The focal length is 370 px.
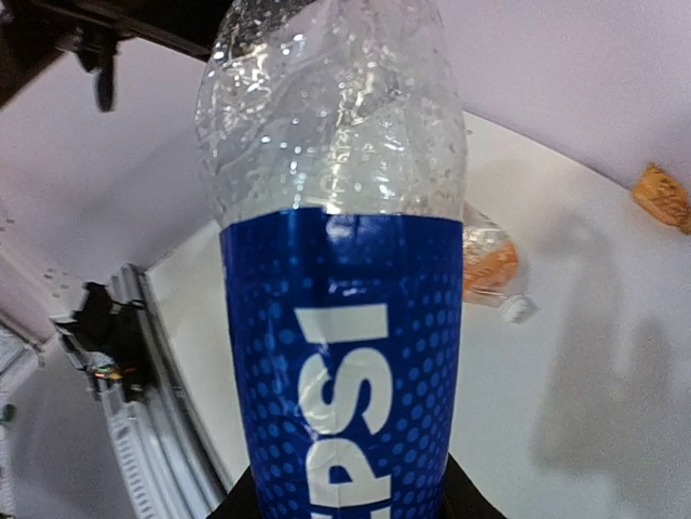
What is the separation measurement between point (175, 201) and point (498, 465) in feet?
2.287

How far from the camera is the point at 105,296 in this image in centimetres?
46.3

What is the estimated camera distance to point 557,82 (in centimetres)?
47.8

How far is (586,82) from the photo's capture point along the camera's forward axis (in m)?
0.431

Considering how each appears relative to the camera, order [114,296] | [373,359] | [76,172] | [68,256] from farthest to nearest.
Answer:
[114,296] → [68,256] → [76,172] → [373,359]

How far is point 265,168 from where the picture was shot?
55 millimetres

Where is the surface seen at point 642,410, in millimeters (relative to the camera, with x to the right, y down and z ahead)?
(322, 165, 286)

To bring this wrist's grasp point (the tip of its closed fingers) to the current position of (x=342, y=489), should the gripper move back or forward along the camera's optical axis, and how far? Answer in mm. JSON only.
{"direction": "back", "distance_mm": 47}

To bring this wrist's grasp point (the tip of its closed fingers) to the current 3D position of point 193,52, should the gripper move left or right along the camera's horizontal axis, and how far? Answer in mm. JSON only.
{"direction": "left", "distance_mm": 64}

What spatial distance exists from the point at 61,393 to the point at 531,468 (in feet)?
2.539

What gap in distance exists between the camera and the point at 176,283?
61.5cm

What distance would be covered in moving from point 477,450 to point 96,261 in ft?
2.422

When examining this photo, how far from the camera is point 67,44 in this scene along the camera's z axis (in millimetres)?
135

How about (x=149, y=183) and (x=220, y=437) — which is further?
(x=149, y=183)

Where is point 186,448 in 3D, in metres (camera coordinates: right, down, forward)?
(-0.212, 0.250, 0.411)

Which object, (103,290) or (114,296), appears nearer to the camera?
(103,290)

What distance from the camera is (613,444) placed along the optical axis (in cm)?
27.9

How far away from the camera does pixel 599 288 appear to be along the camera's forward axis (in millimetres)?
391

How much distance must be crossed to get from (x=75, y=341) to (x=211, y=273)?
0.852 feet

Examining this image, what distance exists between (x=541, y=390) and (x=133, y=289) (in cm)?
70.0

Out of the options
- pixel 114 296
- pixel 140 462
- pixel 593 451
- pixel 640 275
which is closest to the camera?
pixel 593 451

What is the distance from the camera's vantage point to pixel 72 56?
415 millimetres

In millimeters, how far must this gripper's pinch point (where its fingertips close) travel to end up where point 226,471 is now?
383

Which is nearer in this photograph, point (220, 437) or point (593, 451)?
point (593, 451)

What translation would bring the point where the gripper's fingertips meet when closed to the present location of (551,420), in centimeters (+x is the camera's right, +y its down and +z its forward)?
(21.3, 11.7, 22.8)

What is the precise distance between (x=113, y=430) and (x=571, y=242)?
0.733 metres

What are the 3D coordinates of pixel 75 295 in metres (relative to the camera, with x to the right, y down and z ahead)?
(-0.374, 0.051, 0.409)
